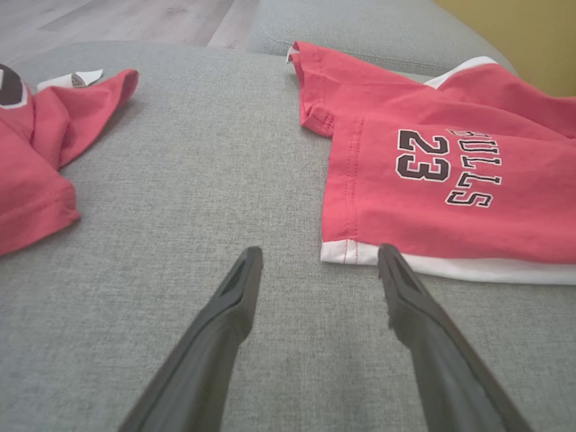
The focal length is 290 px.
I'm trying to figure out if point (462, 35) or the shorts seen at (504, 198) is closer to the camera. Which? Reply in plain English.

Comparing how far point (462, 35) and the shorts seen at (504, 198) are from the camera, the nearer is the shorts seen at (504, 198).

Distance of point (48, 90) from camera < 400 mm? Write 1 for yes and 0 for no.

1

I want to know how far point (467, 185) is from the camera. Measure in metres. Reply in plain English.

The range from the camera to point (467, 185) is 0.163 m.

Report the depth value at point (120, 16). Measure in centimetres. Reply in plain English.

Point (120, 16) appears at a camera distance of 155.1 cm.

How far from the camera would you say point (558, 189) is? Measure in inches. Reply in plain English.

The camera sees point (558, 189) at a depth of 6.2 in.

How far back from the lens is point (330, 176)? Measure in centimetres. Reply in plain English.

From where the picture was taken, point (330, 176) is about 17.8 cm away.

